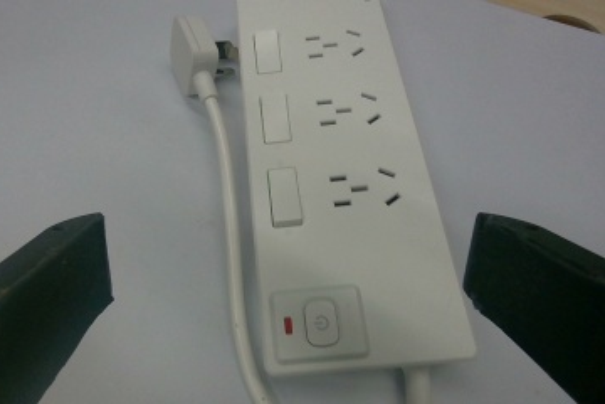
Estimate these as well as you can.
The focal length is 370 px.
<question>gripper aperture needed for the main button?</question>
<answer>1.3 cm</answer>
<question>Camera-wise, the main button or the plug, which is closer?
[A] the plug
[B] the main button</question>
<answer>B</answer>
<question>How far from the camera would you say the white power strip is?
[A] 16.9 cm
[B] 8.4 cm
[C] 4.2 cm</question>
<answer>A</answer>
